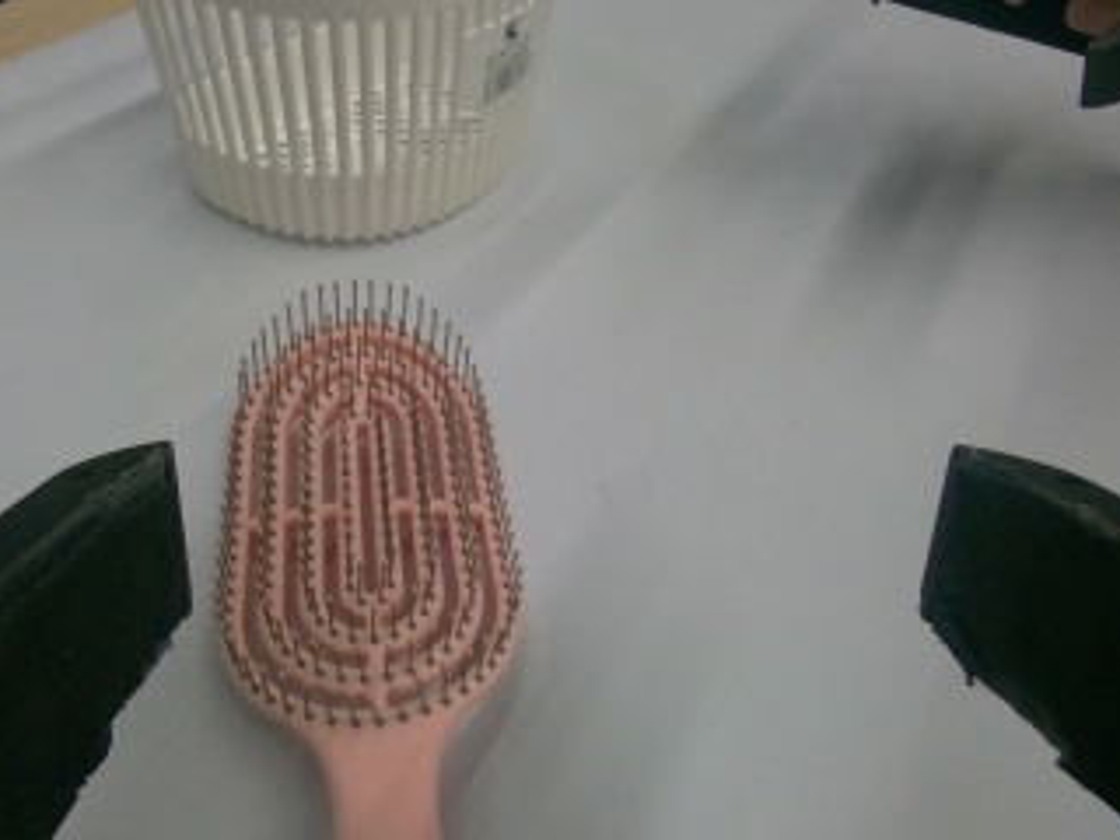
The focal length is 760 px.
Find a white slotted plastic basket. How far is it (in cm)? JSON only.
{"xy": [348, 103], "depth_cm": 23.4}
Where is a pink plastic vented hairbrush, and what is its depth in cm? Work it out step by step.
Position in the image: (369, 572)
Endpoints: (222, 561), (516, 561)
Size in the image = 516 - 222 = 294 px
True size ~ 7.3 cm
Distance from the camera = focal length * true size / size in the image = 760 * 7.3 / 294 = 18.9 cm
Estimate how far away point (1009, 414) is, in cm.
25.6
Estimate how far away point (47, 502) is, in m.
0.073
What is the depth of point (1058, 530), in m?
0.070
